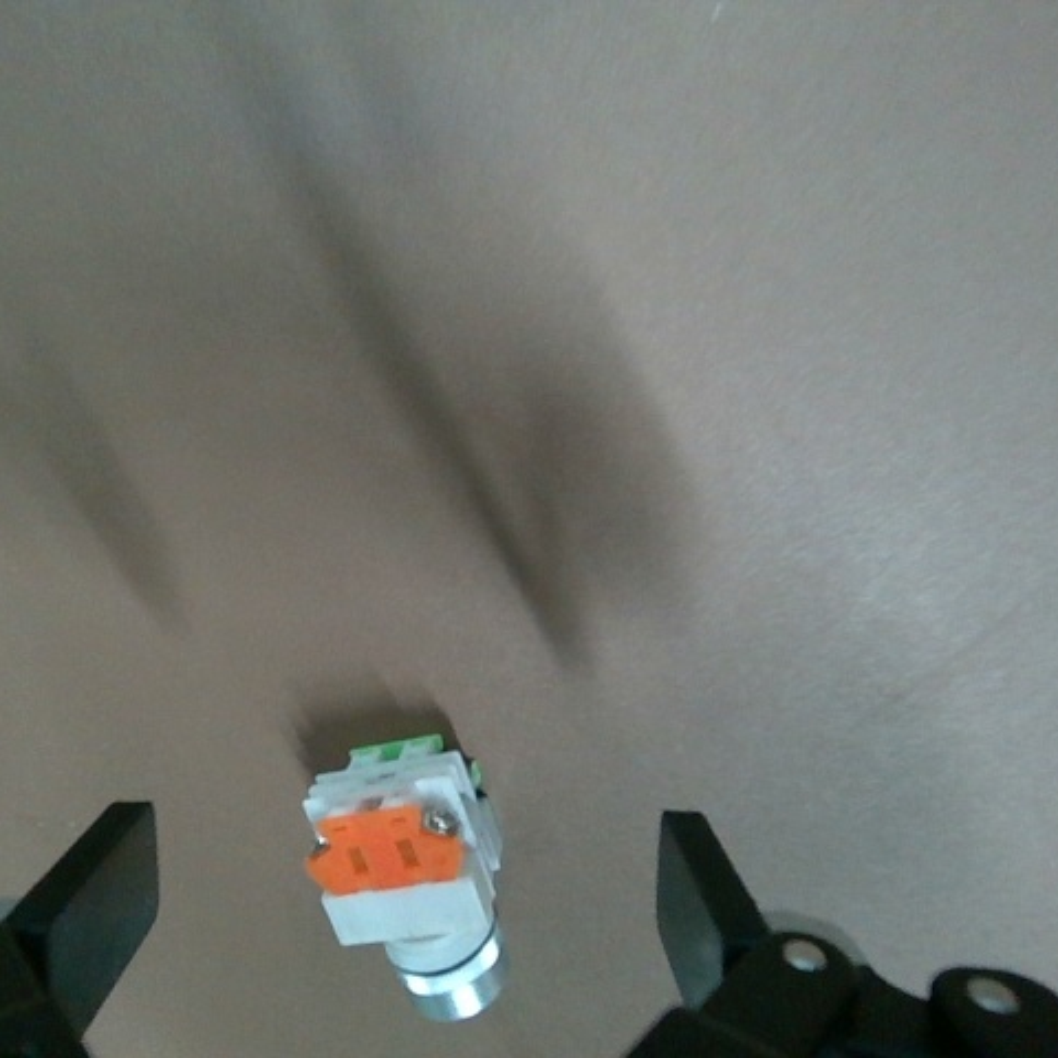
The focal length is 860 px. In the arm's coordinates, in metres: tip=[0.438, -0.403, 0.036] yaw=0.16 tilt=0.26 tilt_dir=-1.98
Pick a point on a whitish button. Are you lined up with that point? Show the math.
Whitish button: pixel (402, 871)
Going straight down, the gripper lands at: (433, 783)
Gap right in the picture: about -0.006 m
Gap up in the picture: about -0.018 m
Picture right, in the arm's axes = (cos(yaw), sin(yaw)) = (cos(0.16), sin(0.16)) = (0.987, 0.159)
Picture up, in the arm's axes = (-sin(yaw), cos(yaw)) = (-0.159, 0.987)
Move = gap right * picture right + gap up * picture up = -0.006 * (0.987, 0.159) + (-0.018) * (-0.159, 0.987) = (-0.003, -0.019) m
New position = tip + move = (0.438, -0.403) + (-0.003, -0.019) = (0.435, -0.422) m
Distance to move = sqrt((-0.003)^2 + (-0.019)^2) = 0.019 m
Lined up (within 0.02 m)? 0.019 < 0.02, so yes
